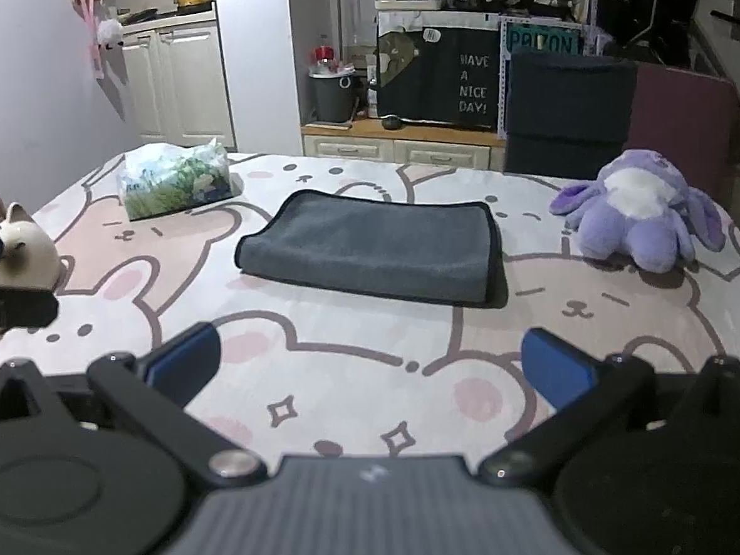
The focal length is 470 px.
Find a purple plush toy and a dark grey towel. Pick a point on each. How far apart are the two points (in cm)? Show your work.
Purple plush toy: at (641, 208), depth ≈ 51.3 cm
Dark grey towel: at (435, 253), depth ≈ 54.6 cm
Difference in the image plane ≈ 26.6 cm
Depth difference = 54.6 - 51.3 = 3.3 cm
Total distance = √(difference in the image plane² + depth difference²) = √(26.6² + 3.3²) = 26.8 cm
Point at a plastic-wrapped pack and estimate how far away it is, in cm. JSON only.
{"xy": [160, 180], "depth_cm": 66.0}
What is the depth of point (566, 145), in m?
1.301
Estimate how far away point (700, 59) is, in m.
1.680
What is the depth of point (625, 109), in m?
1.203
